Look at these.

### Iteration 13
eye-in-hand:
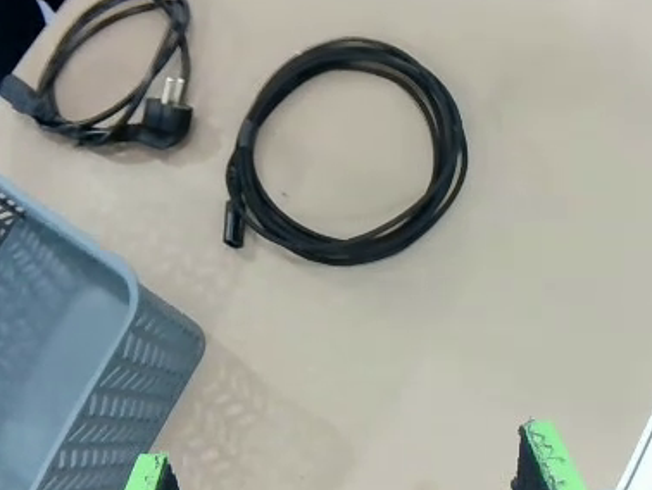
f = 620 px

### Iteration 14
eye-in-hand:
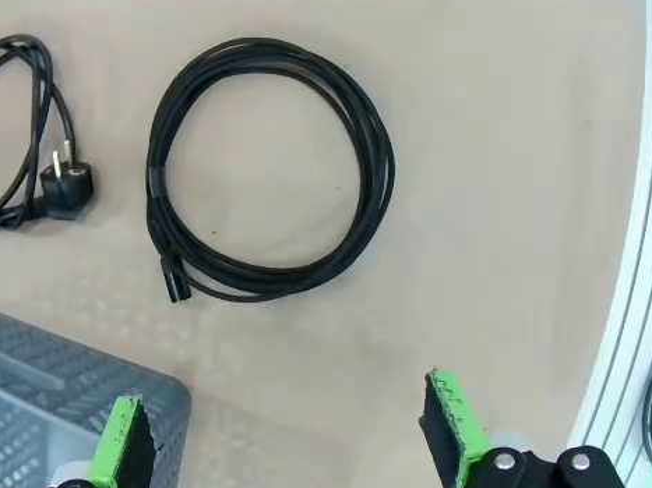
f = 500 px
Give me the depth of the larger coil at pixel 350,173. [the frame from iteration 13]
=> roughly 0.431 m
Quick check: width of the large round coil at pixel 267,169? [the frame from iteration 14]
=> roughly 0.162 m
